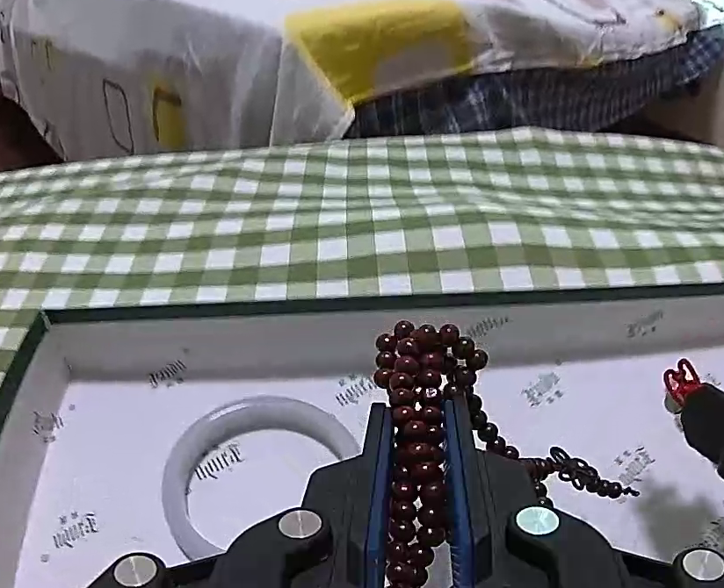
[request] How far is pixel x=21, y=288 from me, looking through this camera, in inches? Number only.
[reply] 10.0
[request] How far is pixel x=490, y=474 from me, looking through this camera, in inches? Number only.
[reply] 3.5
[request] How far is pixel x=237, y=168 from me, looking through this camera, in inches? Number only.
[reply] 13.9
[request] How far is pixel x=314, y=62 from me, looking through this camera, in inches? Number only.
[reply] 16.2
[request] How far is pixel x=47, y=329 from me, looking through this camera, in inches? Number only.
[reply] 7.5
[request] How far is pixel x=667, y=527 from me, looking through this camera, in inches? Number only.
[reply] 6.0
